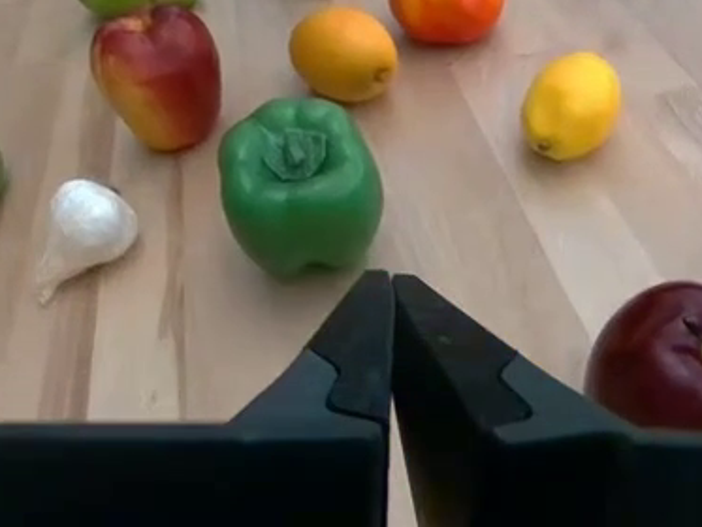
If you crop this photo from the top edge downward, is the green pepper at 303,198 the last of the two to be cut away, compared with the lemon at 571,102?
Yes.
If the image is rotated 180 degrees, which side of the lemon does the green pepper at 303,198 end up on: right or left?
Right.
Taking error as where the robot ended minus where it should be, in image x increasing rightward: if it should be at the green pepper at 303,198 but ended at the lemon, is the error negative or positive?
Positive.
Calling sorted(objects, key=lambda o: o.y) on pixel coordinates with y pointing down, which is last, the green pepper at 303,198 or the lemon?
The green pepper.
